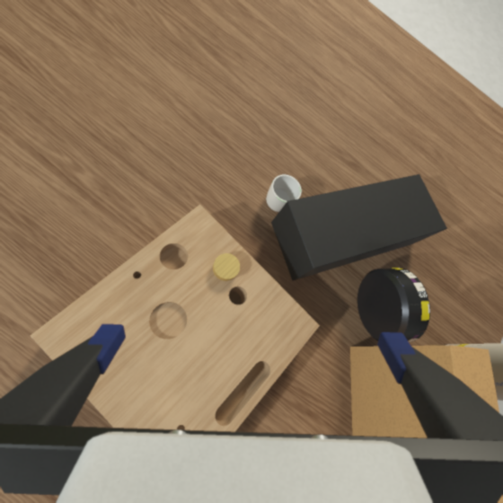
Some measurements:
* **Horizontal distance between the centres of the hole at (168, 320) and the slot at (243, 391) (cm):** 9.8cm
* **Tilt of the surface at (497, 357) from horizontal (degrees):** 90°
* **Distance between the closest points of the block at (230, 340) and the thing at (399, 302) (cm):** 7.4cm
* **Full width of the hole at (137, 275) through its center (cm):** 0.8cm
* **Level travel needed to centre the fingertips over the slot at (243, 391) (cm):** 5.6cm
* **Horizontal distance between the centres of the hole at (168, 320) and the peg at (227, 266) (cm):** 7.6cm
